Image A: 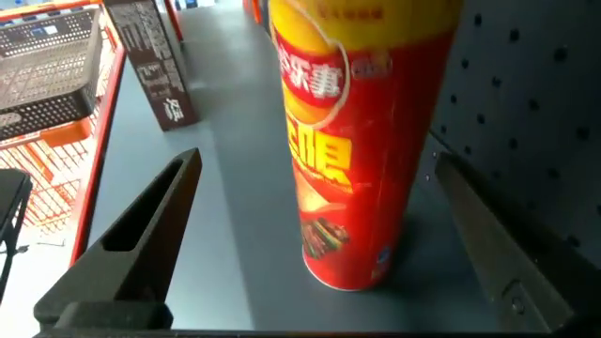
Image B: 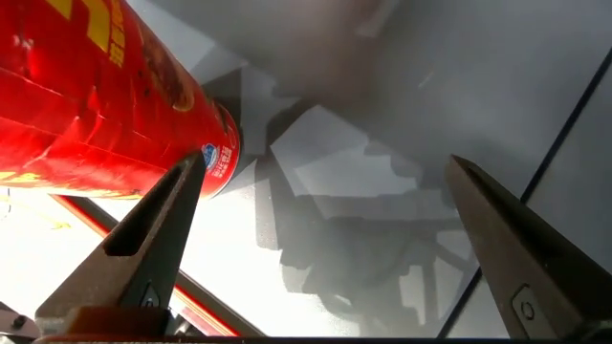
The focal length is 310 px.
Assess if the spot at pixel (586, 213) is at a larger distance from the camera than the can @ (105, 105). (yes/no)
yes
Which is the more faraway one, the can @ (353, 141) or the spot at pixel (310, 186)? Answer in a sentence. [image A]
It would be the spot at pixel (310, 186).
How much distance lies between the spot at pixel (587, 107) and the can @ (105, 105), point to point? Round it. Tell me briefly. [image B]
Best guess: 25 cm.
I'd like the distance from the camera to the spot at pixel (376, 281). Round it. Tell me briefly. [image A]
Depth: 21 cm.
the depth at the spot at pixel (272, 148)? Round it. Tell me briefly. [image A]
Roughly 35 cm.
